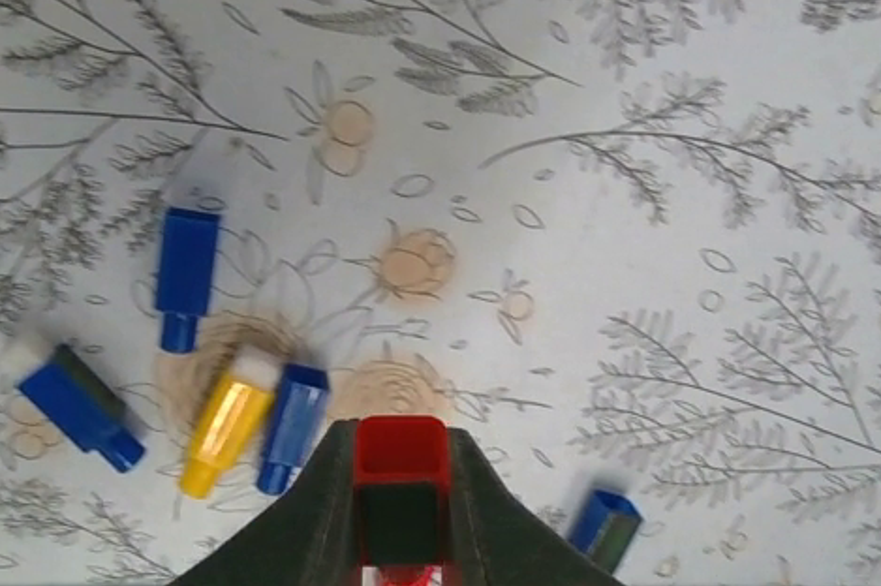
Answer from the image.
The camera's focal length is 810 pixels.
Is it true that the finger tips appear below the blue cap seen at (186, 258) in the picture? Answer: Yes.
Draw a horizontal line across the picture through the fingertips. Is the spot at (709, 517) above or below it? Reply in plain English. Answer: In the picture, the spot at (709, 517) is below the fingertips.
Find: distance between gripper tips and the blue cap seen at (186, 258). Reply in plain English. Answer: 7.4 centimetres from the fingertips.
